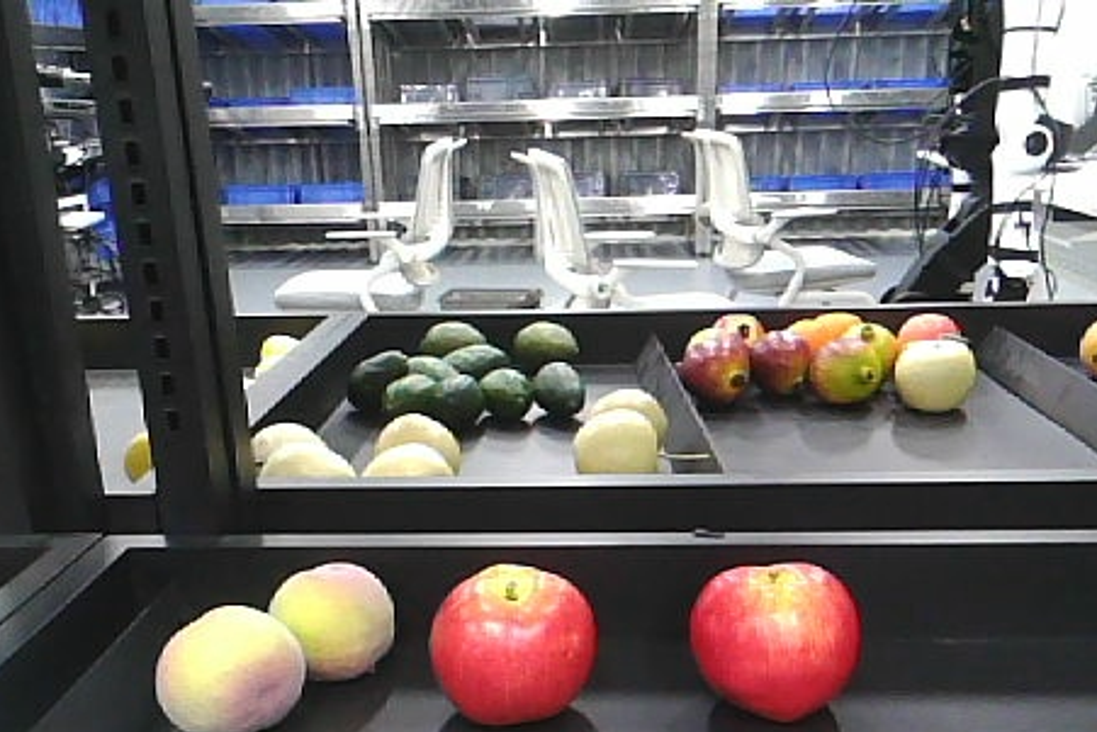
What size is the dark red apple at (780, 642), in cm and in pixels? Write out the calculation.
Real span ≈ 9.5 cm
Opposite edges: (692, 642), (859, 642)
Span in the image = 859 − 692 = 167 px
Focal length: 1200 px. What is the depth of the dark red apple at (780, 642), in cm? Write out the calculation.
Depth = focal length × real span ÷ span in the image = 1200 × 9.5 ÷ 167 = 68.3 cm
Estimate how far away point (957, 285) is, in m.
2.35
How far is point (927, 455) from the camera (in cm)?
116.4
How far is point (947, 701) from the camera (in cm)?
72.2
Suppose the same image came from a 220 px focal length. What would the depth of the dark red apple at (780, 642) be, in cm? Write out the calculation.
Depth = focal length × real span ÷ span in the image = 220 × 9.5 ÷ 167 = 12.5 cm
